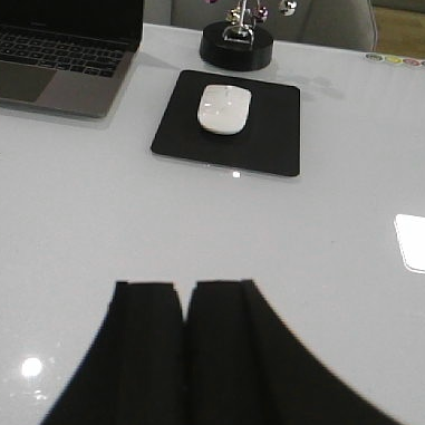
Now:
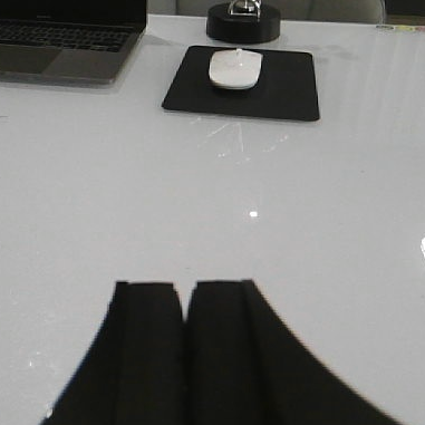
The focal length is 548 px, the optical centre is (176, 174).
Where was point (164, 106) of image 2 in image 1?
[153, 149]
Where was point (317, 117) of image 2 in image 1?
[297, 172]
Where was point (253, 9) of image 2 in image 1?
[247, 35]
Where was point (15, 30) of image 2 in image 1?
[9, 41]
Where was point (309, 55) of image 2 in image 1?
[297, 90]
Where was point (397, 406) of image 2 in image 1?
out of view
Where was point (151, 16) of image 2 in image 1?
[146, 27]
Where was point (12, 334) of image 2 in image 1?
[2, 417]
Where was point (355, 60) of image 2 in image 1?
[340, 99]
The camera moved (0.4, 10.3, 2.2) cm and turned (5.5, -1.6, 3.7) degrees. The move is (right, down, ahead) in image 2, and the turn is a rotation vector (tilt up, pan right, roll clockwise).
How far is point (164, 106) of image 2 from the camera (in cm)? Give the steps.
Match in image 1: (153, 149)
Lens distortion: small
Without the rotation = (153, 149) rotated by (-5.5, 1.6, -3.7) degrees = (168, 203)
Shift in y = 203 - 106 = 97 px
Pixels from centre = 203 - 174 = 29 px
Depth = (focal length * move down - pixels from centre * move ahead) / shift = (548 * 10.3 - 29 * 2.2) / 97 = (5644.4 - 63.8) / 97 = 5580.6 / 97 = 57.5 cm
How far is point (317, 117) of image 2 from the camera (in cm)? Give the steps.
Match in image 1: (297, 172)
Lens distortion: small
Without the rotation = (297, 172) rotated by (-5.5, 1.6, -3.7) degrees = (315, 216)
Shift in y = 216 - 117 = 99 px
Pixels from centre = 216 - 174 = 42 px
Depth = (focal length * move down - pixels from centre * move ahead) / shift = (548 * 10.3 - 42 * 2.2) / 99 = (5644.4 - 92.4) / 99 = 5552 / 99 = 56.1 cm
